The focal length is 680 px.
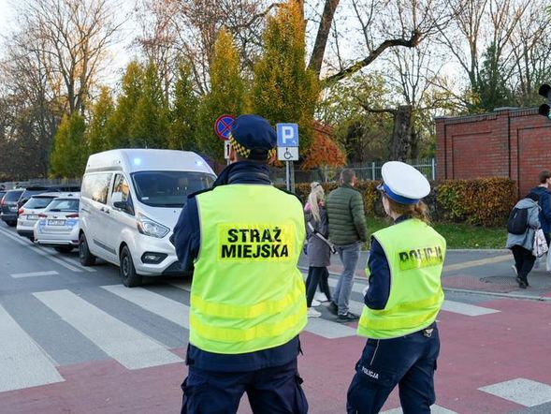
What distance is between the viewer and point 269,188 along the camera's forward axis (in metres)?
2.88

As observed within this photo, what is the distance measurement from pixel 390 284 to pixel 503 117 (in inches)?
620

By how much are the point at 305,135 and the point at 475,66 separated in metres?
18.7

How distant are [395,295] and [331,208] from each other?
15.0 ft

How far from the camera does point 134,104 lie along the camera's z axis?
3263cm

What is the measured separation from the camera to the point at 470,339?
6.73 m

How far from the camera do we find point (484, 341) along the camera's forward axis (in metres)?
6.62

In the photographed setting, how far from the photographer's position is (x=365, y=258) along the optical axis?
45.8 ft

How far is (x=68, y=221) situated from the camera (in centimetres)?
1595

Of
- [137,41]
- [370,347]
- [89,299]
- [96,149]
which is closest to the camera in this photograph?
[370,347]

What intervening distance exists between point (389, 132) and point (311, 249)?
31.7m

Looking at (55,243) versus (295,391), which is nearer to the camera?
(295,391)

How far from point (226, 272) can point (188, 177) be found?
9312mm

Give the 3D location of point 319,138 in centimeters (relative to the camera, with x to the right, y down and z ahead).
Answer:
(187, -291, 2854)

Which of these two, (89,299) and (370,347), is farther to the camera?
(89,299)

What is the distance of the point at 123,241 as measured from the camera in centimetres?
1108

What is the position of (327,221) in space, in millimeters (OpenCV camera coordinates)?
(632, 175, 8101)

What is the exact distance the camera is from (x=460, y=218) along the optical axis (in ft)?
57.2

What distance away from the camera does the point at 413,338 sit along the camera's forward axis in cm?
327

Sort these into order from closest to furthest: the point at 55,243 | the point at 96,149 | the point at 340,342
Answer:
the point at 340,342 → the point at 55,243 → the point at 96,149

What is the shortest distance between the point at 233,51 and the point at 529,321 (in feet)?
57.7

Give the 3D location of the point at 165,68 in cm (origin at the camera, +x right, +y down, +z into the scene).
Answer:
(-525, -661, 3296)

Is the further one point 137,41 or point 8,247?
point 137,41
